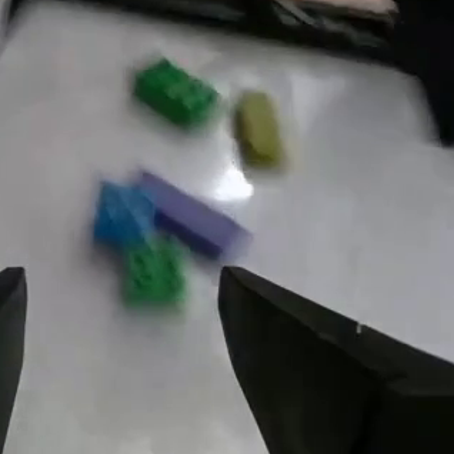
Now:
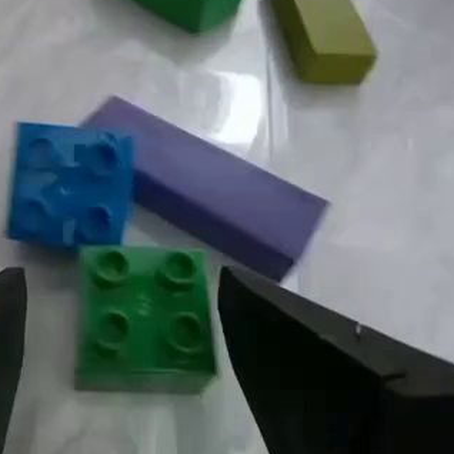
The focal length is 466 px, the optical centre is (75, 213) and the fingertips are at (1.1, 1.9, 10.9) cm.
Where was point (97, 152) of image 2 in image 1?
[136, 197]
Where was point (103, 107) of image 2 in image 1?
[142, 179]
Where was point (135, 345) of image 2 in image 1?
[152, 288]
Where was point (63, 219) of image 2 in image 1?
[119, 229]
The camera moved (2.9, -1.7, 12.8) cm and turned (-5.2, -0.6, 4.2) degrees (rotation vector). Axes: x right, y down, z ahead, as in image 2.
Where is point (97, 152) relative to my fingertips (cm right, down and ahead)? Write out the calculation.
Match in image 1: (136, 197)
Lens distortion: small
Without the rotation = (136, 197) rotated by (5.2, 0.6, -4.2) degrees = (139, 150)
Shift in x = 139 - 97 = 42 px
Pixels from centre = 139 - 75 = 64 px
Depth = (focal length · move right - pixels from centre · move ahead) / shift = (466 · 2.9 - 64 · 12.8) / 42 = (1351.4 - 819.2) / 42 = 532.2 / 42 = 12.7 cm
Right of the camera = (x - centre x) · depth / focal length = (97 - 75) · 12.7 / 466 = 0.6 cm
Down from the camera = (y - centre y) · depth / focal length = (152 - 213) · 12.7 / 466 = -1.7 cm
From the fingertips = (right, down, depth) - fingertips = (0.6, -1.7, 12.7) - (1.1, 1.9, 10.9) = (-0.5, -3.6, 1.8) cm
Is that point where the fingertips would close? no
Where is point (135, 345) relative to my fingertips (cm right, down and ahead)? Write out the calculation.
Match in image 1: (152, 288)
Lens distortion: small
Without the rotation = (152, 288) rotated by (5.2, 0.6, -4.2) degrees = (160, 239)
Shift in y = 239 - 345 = -106 px
Pixels from centre = 239 - 213 = 26 px
Depth = (focal length · move down - pixels from centre · move ahead) / shift = (466 · (-1.7) - 26 · 12.8) / (-106) = (-792.2 - 332.8) / (-106) = -1125 / (-106) = 10.6 cm
Right of the camera = (x - centre x) · depth / focal length = (135 - 75) · 10.6 / 466 = 1.4 cm
Down from the camera = (y - centre y) · depth / focal length = (345 - 213) · 10.6 / 466 = 3.0 cm
From the fingertips = (right, down, depth) - fingertips = (1.4, 3.0, 10.6) - (1.1, 1.9, 10.9) = (0.3, 1.1, -0.3) cm
Is that point where the fingertips would close? yes
